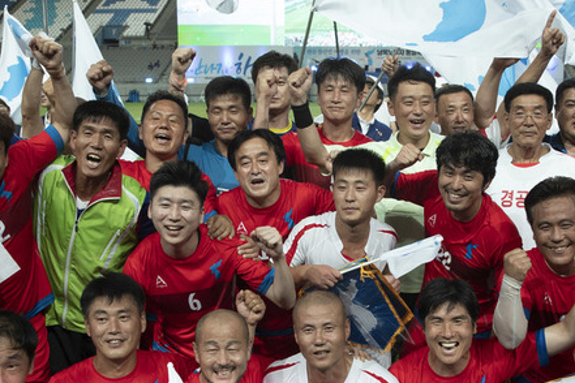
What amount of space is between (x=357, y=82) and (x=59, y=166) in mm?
2138

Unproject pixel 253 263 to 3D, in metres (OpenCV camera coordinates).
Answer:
(-0.18, 0.39, 4.15)

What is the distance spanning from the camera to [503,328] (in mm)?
3550

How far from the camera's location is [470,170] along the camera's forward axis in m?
3.90

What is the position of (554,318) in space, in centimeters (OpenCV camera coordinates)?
(136, 64, 382)

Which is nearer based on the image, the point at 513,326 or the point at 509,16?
the point at 513,326

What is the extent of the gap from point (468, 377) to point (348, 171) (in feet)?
4.04

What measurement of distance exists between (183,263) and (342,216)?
2.87 ft

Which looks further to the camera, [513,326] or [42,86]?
[42,86]

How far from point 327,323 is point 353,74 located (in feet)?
7.92

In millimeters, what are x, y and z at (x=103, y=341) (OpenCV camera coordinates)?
(-831, 688, 3550)

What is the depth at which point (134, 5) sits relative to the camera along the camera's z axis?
47.1 m

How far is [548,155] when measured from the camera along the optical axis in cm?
475

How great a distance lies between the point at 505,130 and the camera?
5.58m

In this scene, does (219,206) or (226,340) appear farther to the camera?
(219,206)

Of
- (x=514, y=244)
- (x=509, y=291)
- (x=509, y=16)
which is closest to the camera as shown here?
(x=509, y=291)

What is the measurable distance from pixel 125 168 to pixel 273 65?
1477mm

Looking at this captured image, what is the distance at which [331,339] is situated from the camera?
3503mm

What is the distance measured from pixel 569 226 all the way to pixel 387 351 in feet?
3.84

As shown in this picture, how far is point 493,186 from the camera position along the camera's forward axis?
467cm

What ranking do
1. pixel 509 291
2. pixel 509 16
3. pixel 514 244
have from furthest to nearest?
pixel 509 16
pixel 514 244
pixel 509 291

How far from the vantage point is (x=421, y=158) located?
16.6ft

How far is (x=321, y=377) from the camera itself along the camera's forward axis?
143 inches
